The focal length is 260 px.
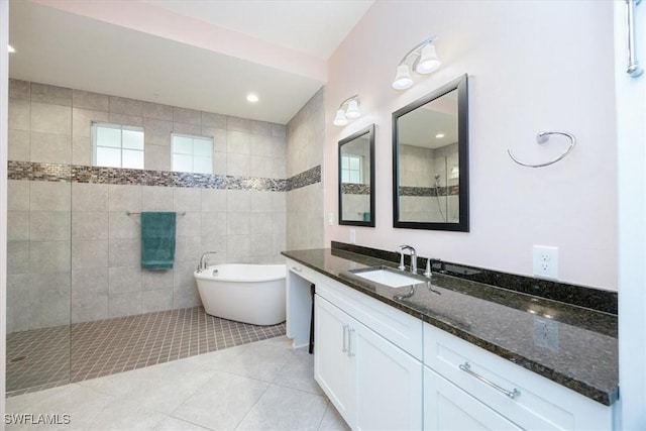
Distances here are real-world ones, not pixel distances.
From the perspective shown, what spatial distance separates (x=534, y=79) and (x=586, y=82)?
18 centimetres

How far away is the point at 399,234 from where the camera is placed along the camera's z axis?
1.81m

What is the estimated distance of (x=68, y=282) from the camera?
252 cm

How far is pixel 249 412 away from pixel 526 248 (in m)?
1.73

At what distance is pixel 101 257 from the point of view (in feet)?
9.88

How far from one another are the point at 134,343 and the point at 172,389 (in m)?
0.96

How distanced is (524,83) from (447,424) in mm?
1304

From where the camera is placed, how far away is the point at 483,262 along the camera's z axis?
126cm

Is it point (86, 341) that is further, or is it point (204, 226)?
point (204, 226)

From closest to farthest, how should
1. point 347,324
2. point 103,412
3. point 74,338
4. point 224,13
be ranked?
point 347,324, point 103,412, point 224,13, point 74,338

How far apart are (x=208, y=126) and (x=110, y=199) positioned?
143 centimetres

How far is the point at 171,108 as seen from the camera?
10.9 ft

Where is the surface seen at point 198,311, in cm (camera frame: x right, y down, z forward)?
(-154, 118, 327)

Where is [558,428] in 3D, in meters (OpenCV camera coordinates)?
(0.51, 0.46, 0.57)

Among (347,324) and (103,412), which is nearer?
(347,324)

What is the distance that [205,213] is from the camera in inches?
137

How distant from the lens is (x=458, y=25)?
1.38 metres

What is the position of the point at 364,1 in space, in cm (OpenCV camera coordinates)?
(32, -164, 204)

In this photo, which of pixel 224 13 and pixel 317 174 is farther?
pixel 317 174

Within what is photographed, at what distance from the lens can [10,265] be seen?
2.06 meters

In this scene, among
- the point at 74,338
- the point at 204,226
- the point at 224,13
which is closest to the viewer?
the point at 224,13

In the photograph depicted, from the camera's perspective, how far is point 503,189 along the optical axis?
1173 millimetres

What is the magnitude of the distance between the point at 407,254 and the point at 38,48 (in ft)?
11.0
